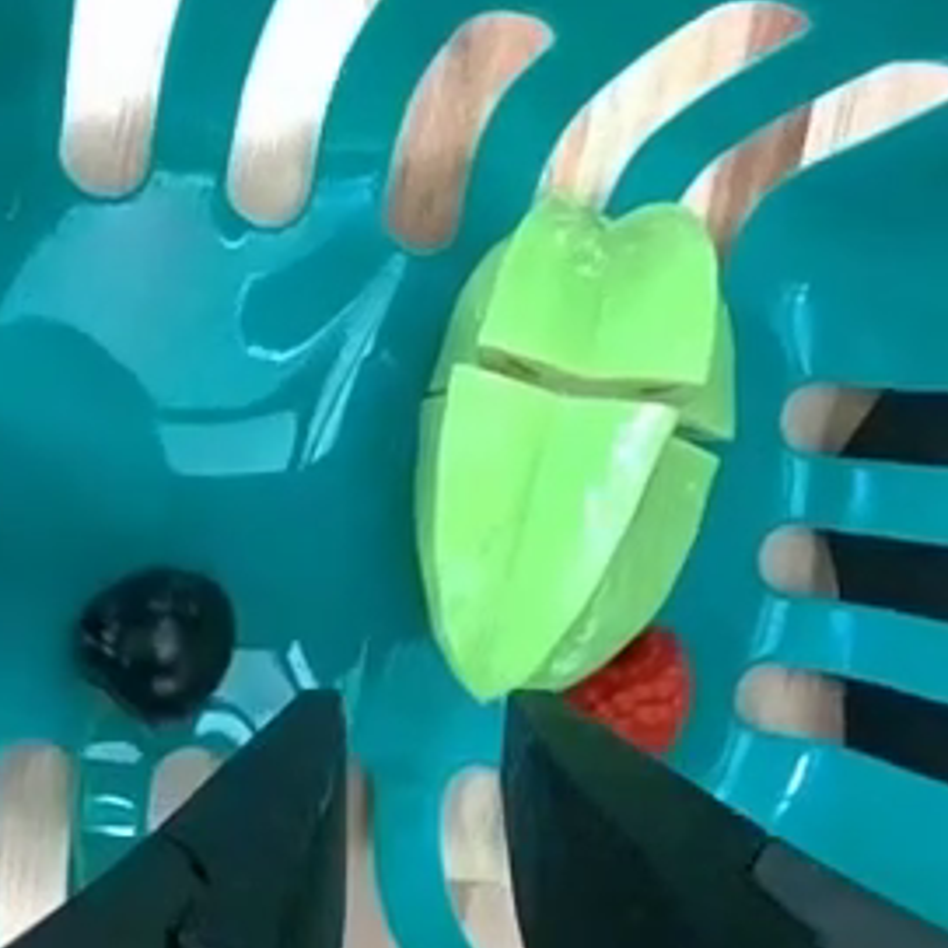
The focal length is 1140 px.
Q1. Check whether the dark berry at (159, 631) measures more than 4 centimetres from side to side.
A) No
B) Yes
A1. A)

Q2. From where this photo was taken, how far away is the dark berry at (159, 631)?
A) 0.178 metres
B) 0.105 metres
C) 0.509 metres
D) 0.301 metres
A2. A)

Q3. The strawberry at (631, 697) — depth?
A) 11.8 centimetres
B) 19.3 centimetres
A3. B)

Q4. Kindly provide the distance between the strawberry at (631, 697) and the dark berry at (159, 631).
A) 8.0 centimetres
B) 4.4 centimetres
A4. A)

